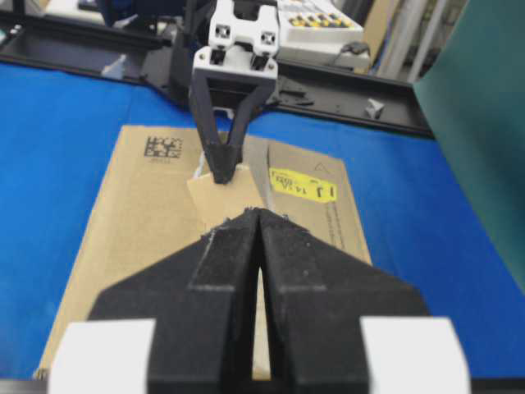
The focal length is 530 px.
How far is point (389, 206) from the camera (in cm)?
66.7
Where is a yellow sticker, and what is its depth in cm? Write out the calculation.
Location: (296, 184)
Endpoints: (270, 177), (336, 194)
Apparent size = sqrt((336 - 270)^2 + (194 - 177)^2) = 68 px
Actual size: about 6.1 cm
Distance = focal length * actual size / apparent size = 530 * 6.1 / 68 = 47.5 cm
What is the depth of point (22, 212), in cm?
52.3
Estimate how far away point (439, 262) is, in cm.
59.9
